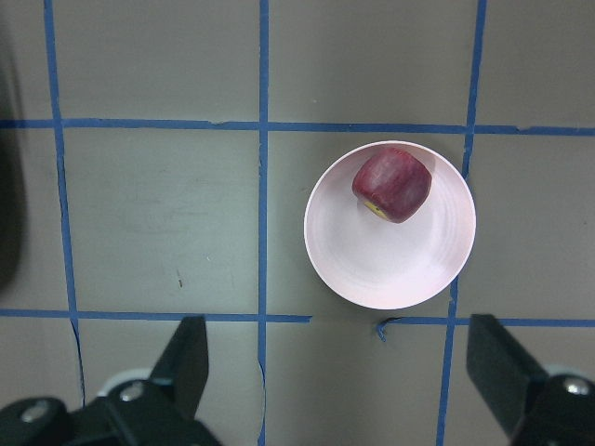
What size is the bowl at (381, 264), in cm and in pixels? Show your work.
Physical span ≈ 19.4 cm
Edge pixels: (304, 224), (475, 224)
Span in pixels = 475 - 304 = 171 px
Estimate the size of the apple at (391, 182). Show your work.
Physical span ≈ 7.3 cm
Edge pixels: (365, 161), (420, 206)
Span in pixels = √((420 - 365)² + (206 - 161)²) = 71 px
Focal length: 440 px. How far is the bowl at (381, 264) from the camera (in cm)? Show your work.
Depth = focal length × physical span / span in pixels = 440 × 19.4 / 171 = 49.9 cm
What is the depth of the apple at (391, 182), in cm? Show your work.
Depth = focal length × physical span / span in pixels = 440 × 7.3 / 71 = 45.2 cm
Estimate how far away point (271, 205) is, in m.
0.516
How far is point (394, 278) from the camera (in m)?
0.526
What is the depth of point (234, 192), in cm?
51.3
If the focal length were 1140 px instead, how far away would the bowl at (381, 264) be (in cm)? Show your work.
Depth = focal length × physical span / span in pixels = 1140 × 19.4 / 171 = 129.3 cm
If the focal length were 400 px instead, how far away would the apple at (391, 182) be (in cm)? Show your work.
Depth = focal length × physical span / span in pixels = 400 × 7.3 / 71 = 41.1 cm
